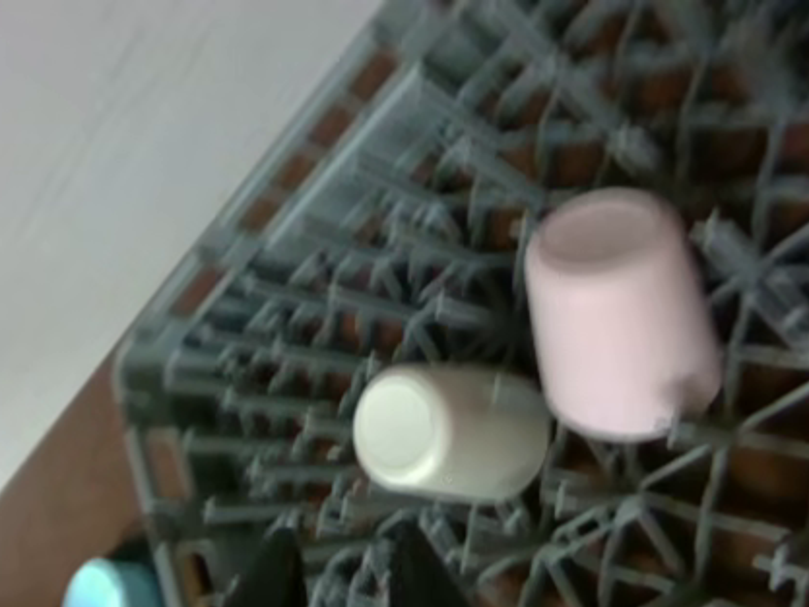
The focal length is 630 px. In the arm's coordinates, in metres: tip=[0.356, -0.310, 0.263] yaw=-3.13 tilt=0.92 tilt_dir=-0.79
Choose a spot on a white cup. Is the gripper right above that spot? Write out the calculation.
White cup: pixel (453, 419)
Spot straight below the gripper: (730, 501)
Error right in the picture ≈ -0.088 m
Error up in the picture ≈ 0.036 m
Picture right, in the arm's axes = (cos(yaw), sin(yaw)) = (cos(-3.13), sin(-3.13)) = (-1.000, -0.012)
Picture up, in the arm's axes = (-sin(yaw), cos(yaw)) = (0.012, -1.000)
Move = error right × picture right + error up × picture up = -0.088 × (-1.000, -0.012) + 0.036 × (0.012, -1.000) = (0.088, -0.035) m
New position = tip + move = (0.356, -0.310) + (0.088, -0.035) = (0.444, -0.345) m
Distance to move = √(0.088² + (-0.035)²) = 0.095 m
Lined up (within 0.02 m)? 0.095 ≥ 0.02, so no
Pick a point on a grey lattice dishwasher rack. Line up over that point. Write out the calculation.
Grey lattice dishwasher rack: pixel (716, 563)
Spot straight below the gripper: (730, 501)
Error right in the picture ≈ -0.008 m
Error up in the picture ≈ -0.028 m
Picture right, in the arm's axes = (cos(yaw), sin(yaw)) = (cos(-3.13), sin(-3.13)) = (-1.000, -0.012)
Picture up, in the arm's axes = (-sin(yaw), cos(yaw)) = (0.012, -1.000)
Move = error right × picture right + error up × picture up = -0.008 × (-1.000, -0.012) + (-0.028) × (0.012, -1.000) = (0.008, 0.028) m
New position = tip + move = (0.356, -0.310) + (0.008, 0.028) = (0.364, -0.282) m
Distance to move = √(0.008² + 0.028²) = 0.029 m
Lined up to begin with (within 0.02 m)? 0.029 ≥ 0.02, so no
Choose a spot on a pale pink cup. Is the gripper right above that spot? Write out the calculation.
Pale pink cup: pixel (625, 342)
Spot straight below the gripper: (730, 501)
Error right in the picture ≈ -0.010 m
Error up in the picture ≈ 0.062 m
Picture right, in the arm's axes = (cos(yaw), sin(yaw)) = (cos(-3.13), sin(-3.13)) = (-1.000, -0.012)
Picture up, in the arm's axes = (-sin(yaw), cos(yaw)) = (0.012, -1.000)
Move = error right × picture right + error up × picture up = -0.010 × (-1.000, -0.012) + 0.062 × (0.012, -1.000) = (0.011, -0.062) m
New position = tip + move = (0.356, -0.310) + (0.011, -0.062) = (0.367, -0.372) m
Distance to move = √(0.011² + (-0.062)²) = 0.063 m
Lined up (within 0.02 m)? 0.063 ≥ 0.02, so no
